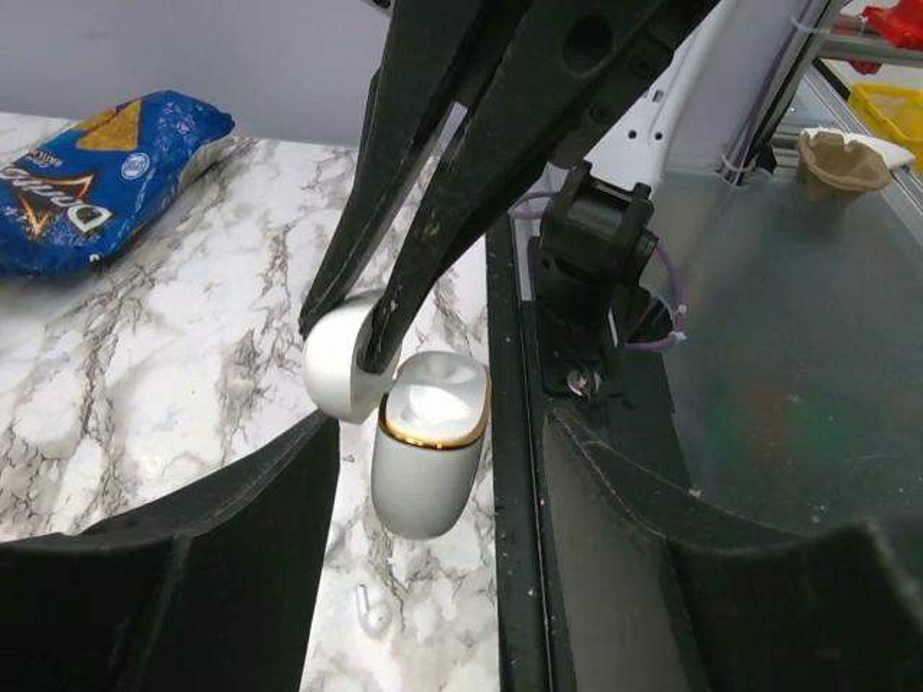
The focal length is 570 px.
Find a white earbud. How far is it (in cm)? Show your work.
Pixel: (377, 616)
Edge pixels: (356, 598), (387, 629)
Apparent size = √((387 - 356)² + (629 - 598)²) = 44 px
Actual size ≈ 2.8 cm
Depth = focal length · actual size / apparent size = 570 · 2.8 / 44 = 36.3 cm
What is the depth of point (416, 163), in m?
0.111
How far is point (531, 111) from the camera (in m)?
0.102
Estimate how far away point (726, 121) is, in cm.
69.9
